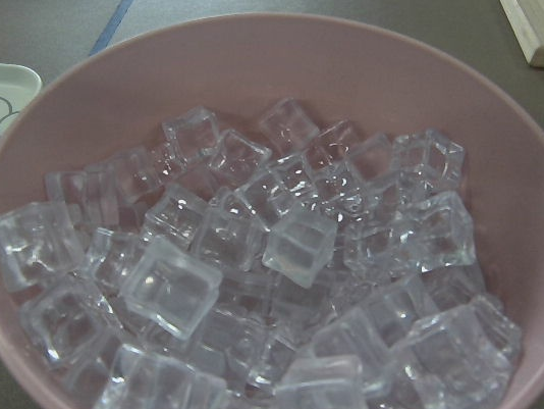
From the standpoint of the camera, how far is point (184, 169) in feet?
0.767

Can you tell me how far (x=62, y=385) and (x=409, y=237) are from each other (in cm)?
13.7

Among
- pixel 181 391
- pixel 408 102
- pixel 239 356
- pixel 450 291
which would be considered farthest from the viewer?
pixel 408 102

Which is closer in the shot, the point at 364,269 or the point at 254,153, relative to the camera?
the point at 364,269

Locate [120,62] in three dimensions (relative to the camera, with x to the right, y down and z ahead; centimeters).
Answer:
(-6.8, -6.4, 21.2)

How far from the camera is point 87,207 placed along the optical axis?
0.620 feet

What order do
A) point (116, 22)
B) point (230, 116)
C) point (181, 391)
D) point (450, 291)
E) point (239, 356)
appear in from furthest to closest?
point (116, 22) > point (230, 116) > point (450, 291) > point (239, 356) > point (181, 391)

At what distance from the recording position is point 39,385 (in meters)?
0.114

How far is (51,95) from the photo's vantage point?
0.625 ft

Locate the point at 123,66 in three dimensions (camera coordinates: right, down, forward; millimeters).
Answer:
(-68, -63, 214)

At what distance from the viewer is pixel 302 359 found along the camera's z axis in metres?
0.144

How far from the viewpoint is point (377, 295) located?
17.3cm

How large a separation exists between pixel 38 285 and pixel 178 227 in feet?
0.210

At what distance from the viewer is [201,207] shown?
0.210m

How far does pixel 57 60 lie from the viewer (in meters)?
0.368

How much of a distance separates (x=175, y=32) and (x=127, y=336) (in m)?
0.142

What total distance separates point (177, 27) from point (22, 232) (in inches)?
4.75

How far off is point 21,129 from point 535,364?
19.0 centimetres

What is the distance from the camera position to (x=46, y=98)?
0.189 meters

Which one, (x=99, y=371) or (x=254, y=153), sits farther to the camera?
(x=254, y=153)

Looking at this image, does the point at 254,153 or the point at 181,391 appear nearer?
the point at 181,391

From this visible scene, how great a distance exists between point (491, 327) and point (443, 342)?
0.022 metres

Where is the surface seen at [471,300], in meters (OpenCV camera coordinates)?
(0.073, 0.035, 0.176)
